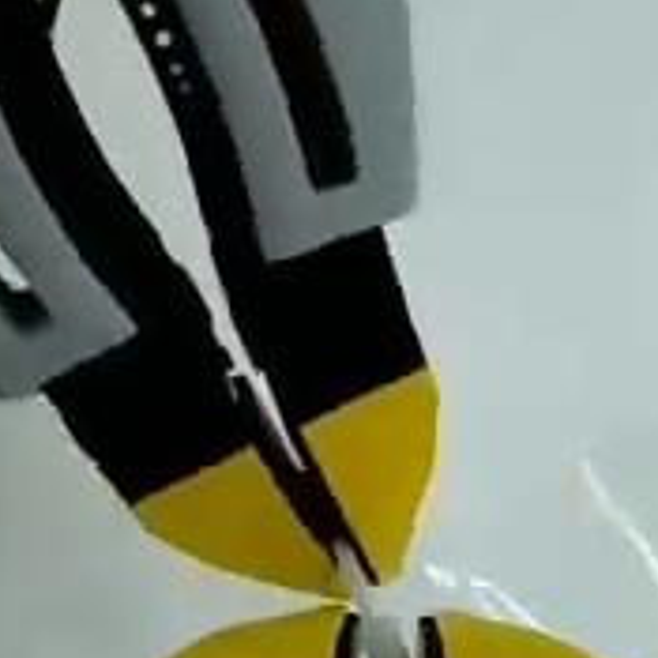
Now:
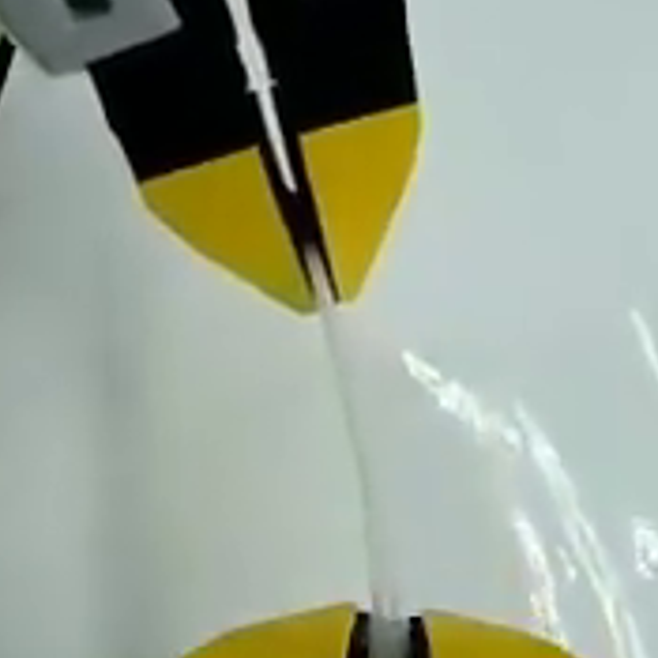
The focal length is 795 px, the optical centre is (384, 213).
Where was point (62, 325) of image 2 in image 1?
[56, 527]
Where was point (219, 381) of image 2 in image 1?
[211, 569]
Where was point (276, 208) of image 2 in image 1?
moved
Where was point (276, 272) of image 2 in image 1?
moved
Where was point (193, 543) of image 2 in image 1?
out of view
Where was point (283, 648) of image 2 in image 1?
on the gripper
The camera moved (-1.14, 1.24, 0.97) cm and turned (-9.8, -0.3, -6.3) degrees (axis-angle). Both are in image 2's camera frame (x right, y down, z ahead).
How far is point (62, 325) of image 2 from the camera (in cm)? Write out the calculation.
Same point in image 1: (56, 527)
Lens distortion: too large to triangulate
Depth by eye: about 19.4 cm
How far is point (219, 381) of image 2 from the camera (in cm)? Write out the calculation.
Same point in image 1: (211, 569)
Lens distortion: too large to triangulate
Depth by eye: about 20.4 cm
